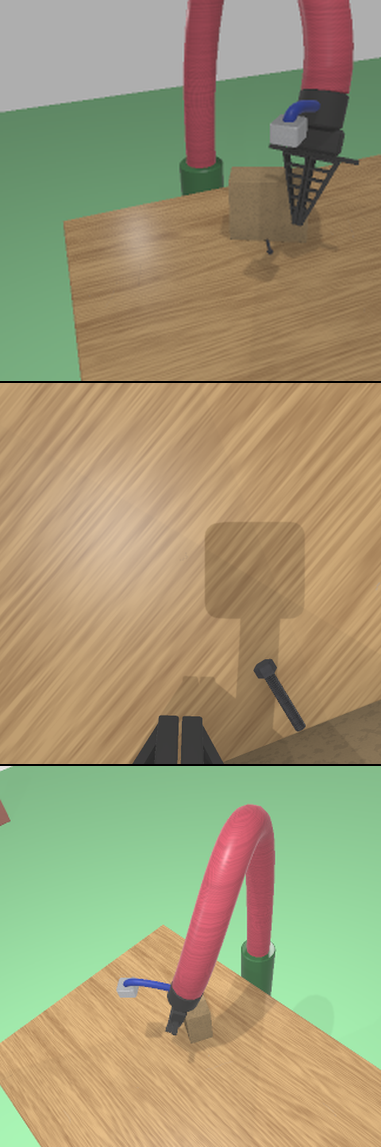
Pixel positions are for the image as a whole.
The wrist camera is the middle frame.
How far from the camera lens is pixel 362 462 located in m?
0.195

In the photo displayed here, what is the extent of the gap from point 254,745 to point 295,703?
0.081ft

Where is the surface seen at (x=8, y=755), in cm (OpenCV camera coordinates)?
(-7.6, 7.7, 19.6)

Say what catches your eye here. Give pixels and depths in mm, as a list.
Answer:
- bolt (278,691): 193 mm

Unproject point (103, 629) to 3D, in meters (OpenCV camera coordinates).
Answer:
(-0.036, 0.023, 0.195)

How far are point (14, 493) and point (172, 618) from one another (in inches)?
3.27

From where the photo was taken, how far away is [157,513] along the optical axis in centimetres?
19.3

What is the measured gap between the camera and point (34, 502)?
0.628 ft

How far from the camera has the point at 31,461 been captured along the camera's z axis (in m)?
0.190

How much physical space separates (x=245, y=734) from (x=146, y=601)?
7.1cm

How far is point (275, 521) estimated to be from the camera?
7.68 inches

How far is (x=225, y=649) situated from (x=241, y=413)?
0.319 ft

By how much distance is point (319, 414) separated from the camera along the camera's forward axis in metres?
0.193

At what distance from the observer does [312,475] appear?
0.195 metres

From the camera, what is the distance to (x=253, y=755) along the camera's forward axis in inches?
7.68
